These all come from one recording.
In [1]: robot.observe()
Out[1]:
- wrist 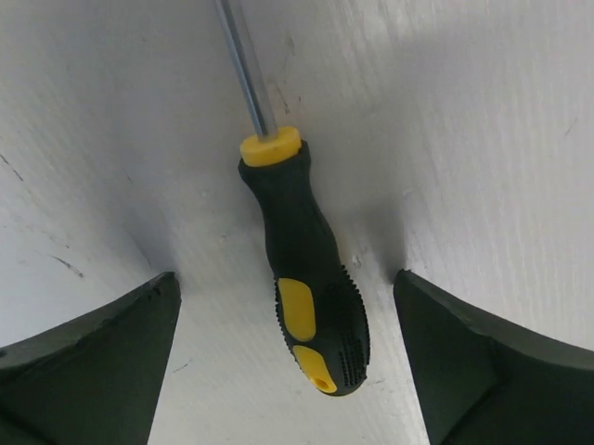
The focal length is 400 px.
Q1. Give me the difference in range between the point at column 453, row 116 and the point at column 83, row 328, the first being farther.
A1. approximately 3.0 cm

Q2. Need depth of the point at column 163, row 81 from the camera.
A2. approximately 10.9 cm

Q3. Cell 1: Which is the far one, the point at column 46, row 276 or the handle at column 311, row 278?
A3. the point at column 46, row 276

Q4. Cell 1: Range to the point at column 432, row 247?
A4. approximately 14.5 cm

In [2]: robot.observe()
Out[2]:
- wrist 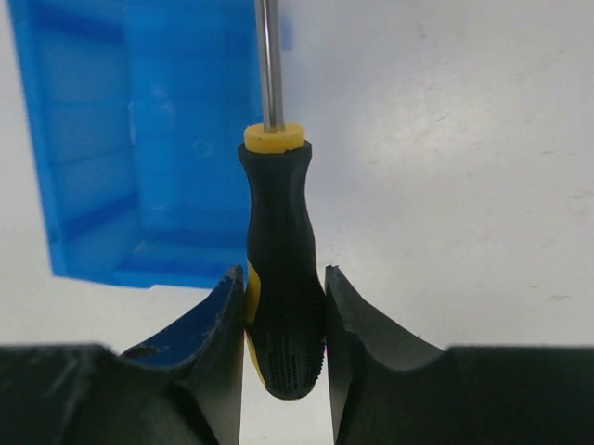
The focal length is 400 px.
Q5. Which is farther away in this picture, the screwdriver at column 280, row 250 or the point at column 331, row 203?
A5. the point at column 331, row 203

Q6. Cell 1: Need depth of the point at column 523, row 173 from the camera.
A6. approximately 12.9 cm

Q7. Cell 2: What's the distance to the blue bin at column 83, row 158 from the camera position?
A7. approximately 28.9 cm

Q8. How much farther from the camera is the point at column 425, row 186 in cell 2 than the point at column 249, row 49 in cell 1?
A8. 23.8 cm

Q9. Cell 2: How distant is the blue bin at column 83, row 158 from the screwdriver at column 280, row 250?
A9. approximately 23.4 cm

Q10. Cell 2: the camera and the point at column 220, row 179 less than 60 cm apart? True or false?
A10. true

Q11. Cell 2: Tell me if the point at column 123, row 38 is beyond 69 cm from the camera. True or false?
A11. false

